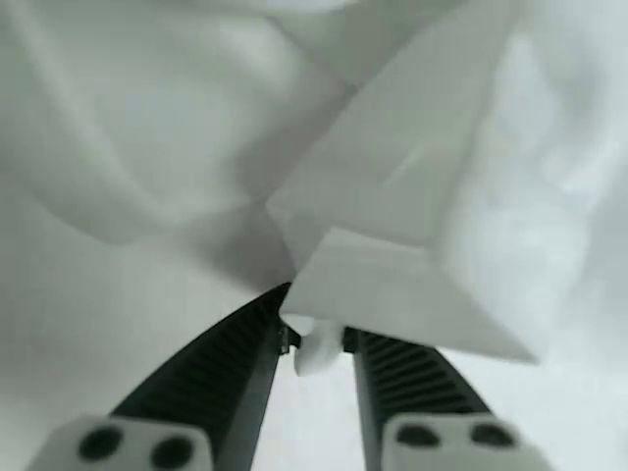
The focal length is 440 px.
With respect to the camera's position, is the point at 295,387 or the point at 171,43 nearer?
the point at 171,43

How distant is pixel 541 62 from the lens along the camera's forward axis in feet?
0.33

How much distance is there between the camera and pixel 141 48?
0.340 feet

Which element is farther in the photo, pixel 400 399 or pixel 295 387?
pixel 295 387

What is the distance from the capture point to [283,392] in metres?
0.14

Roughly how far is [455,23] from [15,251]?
0.13m

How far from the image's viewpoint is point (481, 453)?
0.238ft

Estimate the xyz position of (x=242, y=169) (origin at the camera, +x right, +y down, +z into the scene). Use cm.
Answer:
(-1.7, -1.6, 11.7)

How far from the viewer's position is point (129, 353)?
0.445 ft

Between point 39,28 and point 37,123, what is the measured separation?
0.02 meters

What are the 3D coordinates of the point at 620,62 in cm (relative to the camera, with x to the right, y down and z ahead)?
(7.0, -3.7, 10.0)

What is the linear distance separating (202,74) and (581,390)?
0.14 m

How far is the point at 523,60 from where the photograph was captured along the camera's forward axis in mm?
99

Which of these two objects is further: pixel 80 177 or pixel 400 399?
pixel 80 177

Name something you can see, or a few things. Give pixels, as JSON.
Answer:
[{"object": "white shirt", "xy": [392, 196]}]

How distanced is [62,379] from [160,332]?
0.04m

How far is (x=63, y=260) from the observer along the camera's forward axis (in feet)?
0.41

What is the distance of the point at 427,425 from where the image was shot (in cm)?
7.8
